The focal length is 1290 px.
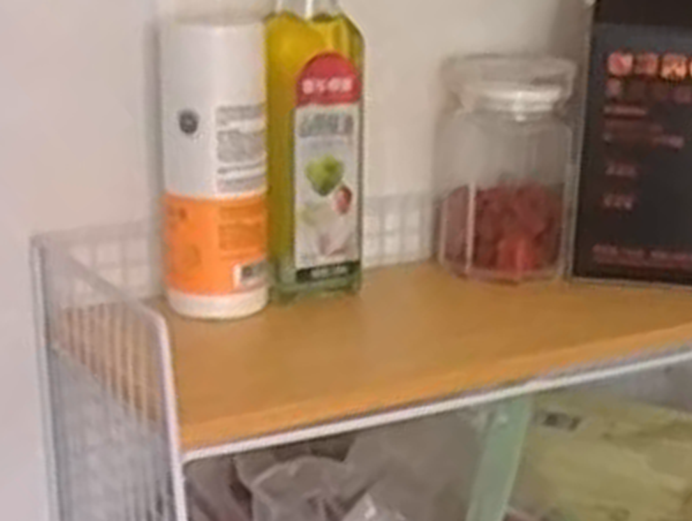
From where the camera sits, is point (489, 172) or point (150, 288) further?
point (489, 172)

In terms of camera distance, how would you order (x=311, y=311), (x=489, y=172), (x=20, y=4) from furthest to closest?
(x=489, y=172)
(x=311, y=311)
(x=20, y=4)

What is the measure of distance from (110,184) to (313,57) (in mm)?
108

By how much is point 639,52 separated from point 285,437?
271mm

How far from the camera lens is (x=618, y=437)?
0.69 meters

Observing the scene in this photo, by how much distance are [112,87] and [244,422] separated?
0.596ft

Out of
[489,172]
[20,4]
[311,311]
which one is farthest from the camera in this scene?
[489,172]

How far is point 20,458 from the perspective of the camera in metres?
0.60

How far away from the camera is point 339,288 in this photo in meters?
0.62

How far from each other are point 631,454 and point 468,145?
18.6 cm

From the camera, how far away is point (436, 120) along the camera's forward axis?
66.7 cm

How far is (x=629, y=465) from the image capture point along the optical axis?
2.193 ft

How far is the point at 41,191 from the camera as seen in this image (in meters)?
0.58

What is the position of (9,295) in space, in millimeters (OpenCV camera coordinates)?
(-147, 16, 583)

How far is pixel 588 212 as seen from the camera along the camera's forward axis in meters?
0.65

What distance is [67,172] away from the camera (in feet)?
1.91

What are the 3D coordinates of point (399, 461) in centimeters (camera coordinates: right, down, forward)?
(2.2, 8.3, 53.0)

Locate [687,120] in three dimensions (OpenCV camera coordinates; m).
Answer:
(0.167, -0.069, 0.622)

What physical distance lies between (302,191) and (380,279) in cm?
7.4

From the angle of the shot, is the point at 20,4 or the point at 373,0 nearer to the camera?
the point at 20,4

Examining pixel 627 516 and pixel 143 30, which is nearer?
pixel 143 30

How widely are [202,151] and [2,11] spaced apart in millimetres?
99

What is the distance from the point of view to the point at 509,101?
639mm
